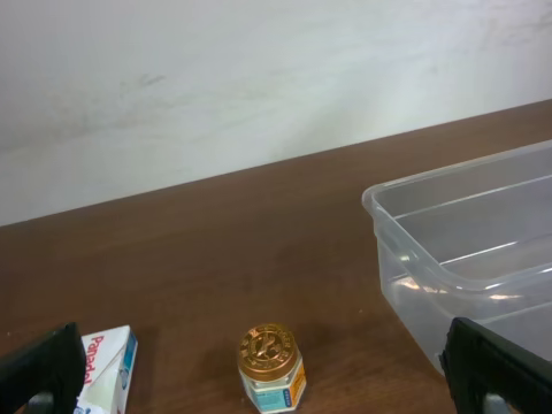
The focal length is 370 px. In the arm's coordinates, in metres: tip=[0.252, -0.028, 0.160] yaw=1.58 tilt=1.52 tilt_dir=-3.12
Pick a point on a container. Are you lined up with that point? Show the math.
Container: at (270, 358)
Spot straight below the gripper: below the picture
Offset right in the picture ≈ -0.018 m
Offset up in the picture ≈ 0.093 m
Picture right, in the arm's axes = (cos(yaw), sin(yaw)) = (cos(1.58), sin(1.58)) = (-0.009, 1.000)
Picture up, in the arm's axes = (-sin(yaw), cos(yaw)) = (-1.000, -0.009)
Move = offset right × picture right + offset up × picture up = -0.018 × (-0.009, 1.000) + 0.093 × (-1.000, -0.009) = (-0.093, -0.019) m
Target = tip + move = (0.252, -0.028) + (-0.093, -0.019) = (0.159, -0.047) m
Distance to move = √((-0.093)² + (-0.019)²) = 0.095 m
Lined up (within 0.02 m)? 0.095 ≥ 0.02, so no
